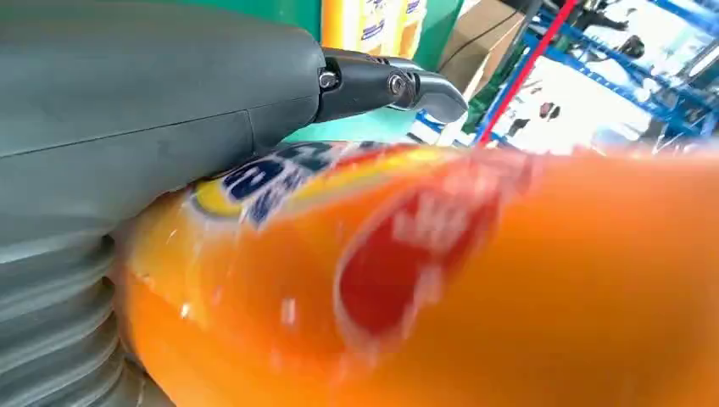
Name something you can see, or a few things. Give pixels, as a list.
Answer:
- blurred bottle [475, 281]

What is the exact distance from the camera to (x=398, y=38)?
0.46 metres
